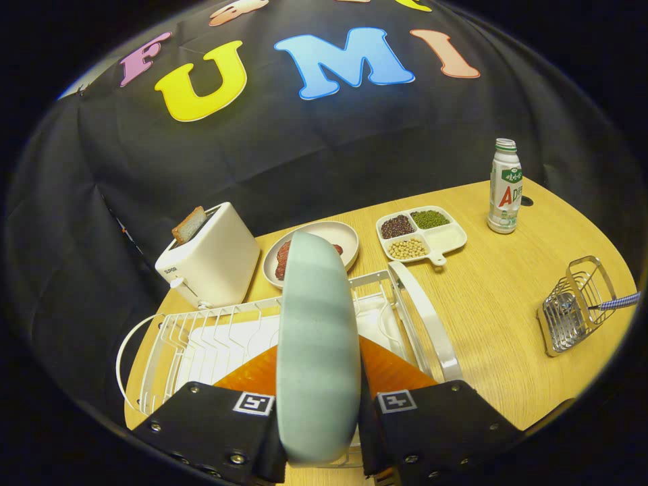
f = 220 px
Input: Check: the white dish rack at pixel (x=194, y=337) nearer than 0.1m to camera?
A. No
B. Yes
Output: A.
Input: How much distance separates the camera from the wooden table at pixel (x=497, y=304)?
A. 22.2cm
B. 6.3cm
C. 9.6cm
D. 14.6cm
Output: A.
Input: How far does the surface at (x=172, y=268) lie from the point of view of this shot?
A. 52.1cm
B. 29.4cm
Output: B.
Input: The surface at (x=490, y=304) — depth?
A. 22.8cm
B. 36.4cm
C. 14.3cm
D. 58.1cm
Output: A.
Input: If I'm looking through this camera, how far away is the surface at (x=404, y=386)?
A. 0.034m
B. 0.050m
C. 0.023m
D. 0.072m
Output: D.
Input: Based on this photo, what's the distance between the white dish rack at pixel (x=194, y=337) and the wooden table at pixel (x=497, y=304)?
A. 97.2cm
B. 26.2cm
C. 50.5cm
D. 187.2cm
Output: C.
